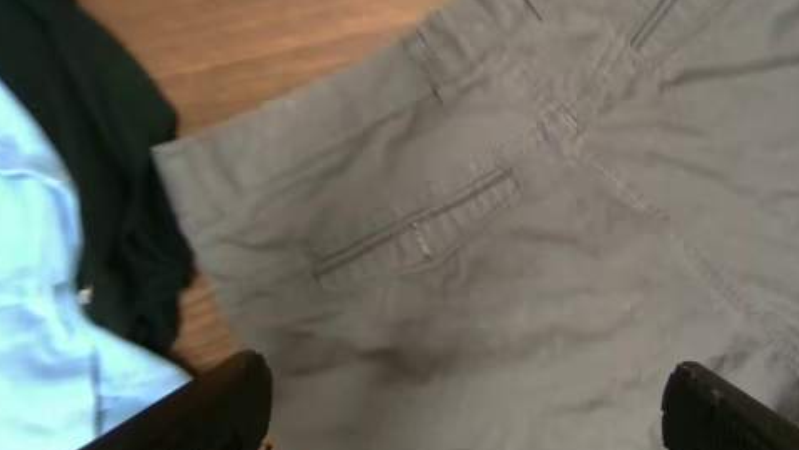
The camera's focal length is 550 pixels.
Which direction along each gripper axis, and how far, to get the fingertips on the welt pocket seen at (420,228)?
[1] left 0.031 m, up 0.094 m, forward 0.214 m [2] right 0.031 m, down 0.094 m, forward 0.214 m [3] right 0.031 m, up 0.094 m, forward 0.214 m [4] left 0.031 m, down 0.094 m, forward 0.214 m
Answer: 4
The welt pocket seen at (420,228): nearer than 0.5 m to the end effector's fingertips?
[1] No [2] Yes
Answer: 2
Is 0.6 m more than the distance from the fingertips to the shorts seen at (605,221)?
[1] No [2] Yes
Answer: 2
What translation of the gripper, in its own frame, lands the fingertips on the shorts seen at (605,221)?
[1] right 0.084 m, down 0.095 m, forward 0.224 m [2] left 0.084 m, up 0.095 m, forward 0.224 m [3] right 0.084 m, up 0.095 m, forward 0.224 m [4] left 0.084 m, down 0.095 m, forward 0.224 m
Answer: 1
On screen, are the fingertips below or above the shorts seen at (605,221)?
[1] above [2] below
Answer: 2
